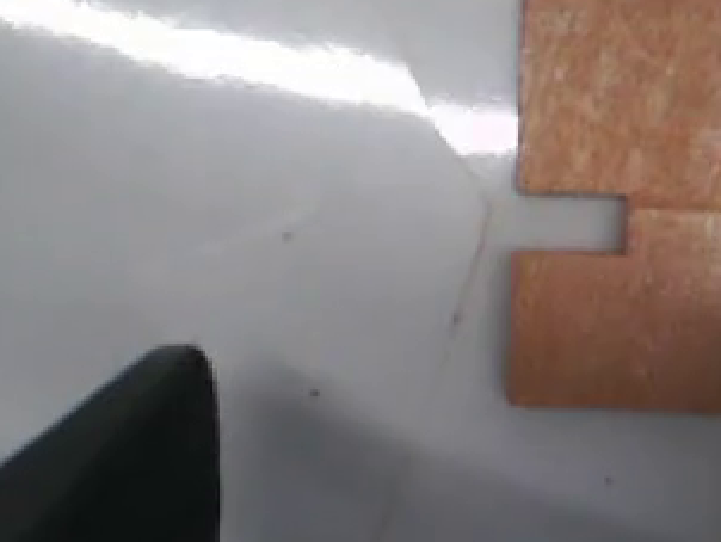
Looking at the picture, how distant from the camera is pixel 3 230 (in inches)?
6.07

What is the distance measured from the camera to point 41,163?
0.503ft

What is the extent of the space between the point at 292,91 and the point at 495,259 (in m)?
0.033

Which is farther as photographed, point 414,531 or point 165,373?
point 414,531

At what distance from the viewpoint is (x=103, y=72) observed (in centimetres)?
15.2

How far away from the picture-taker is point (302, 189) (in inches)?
5.84

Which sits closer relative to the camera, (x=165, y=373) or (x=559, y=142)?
(x=165, y=373)

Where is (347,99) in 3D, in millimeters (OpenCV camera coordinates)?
(-2, -22, 147)

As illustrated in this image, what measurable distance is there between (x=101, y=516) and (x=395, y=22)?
0.076 metres

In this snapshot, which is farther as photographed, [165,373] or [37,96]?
[37,96]

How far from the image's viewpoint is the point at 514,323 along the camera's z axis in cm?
14.2

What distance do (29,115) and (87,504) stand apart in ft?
0.247

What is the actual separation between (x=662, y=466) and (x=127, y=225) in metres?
0.073

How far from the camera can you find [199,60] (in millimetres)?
150

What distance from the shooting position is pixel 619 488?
0.145 m

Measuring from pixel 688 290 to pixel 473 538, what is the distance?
0.131 ft

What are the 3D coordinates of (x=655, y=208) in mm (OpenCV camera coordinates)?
(36, -7, 140)

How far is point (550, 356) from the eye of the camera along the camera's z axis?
142mm

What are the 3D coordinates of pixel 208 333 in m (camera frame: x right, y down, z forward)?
(-0.019, 0.008, 0.151)

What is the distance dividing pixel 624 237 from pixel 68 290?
2.75 inches

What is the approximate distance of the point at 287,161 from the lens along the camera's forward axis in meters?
0.148
